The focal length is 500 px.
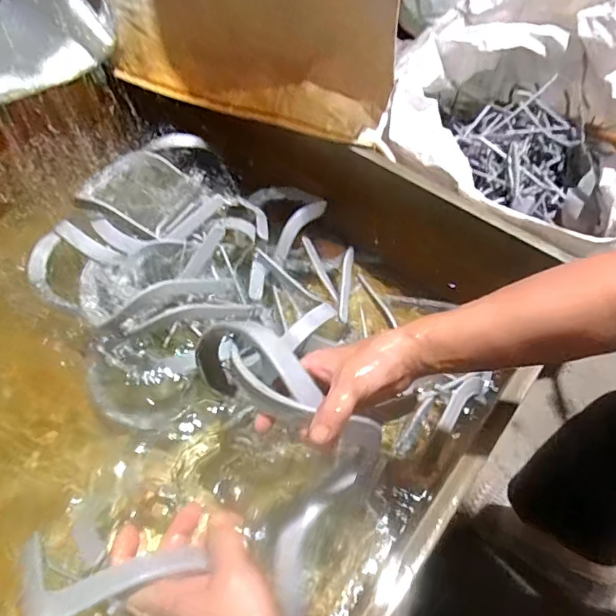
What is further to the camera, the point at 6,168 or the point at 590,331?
the point at 6,168

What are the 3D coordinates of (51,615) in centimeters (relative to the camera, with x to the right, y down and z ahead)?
(-15.6, 18.8, 29.8)

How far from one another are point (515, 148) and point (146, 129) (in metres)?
0.663

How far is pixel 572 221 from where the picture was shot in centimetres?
80.0

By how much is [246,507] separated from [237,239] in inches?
17.43

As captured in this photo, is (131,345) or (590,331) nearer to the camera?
(590,331)

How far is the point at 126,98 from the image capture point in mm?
935

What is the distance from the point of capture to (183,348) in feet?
2.219

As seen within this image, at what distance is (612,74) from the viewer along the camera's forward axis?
77.6 cm

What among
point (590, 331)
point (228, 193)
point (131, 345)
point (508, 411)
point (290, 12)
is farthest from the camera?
point (228, 193)

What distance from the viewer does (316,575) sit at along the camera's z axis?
0.514 m

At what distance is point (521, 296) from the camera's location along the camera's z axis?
0.382 meters

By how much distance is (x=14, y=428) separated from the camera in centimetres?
69.9

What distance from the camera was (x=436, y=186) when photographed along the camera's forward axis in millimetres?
743

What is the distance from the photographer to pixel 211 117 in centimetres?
88.0

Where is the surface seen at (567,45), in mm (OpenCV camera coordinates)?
(439, -442, 847)

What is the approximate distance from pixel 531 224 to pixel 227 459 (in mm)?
509

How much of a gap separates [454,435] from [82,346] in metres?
0.501

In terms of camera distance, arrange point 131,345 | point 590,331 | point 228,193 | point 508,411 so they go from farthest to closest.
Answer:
point 228,193 → point 131,345 → point 508,411 → point 590,331

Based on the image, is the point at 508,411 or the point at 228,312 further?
the point at 228,312

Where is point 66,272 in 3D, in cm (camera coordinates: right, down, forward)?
(-35.4, -5.2, 72.6)

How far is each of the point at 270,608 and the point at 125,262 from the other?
0.575 metres

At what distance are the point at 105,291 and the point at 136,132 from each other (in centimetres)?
35.8
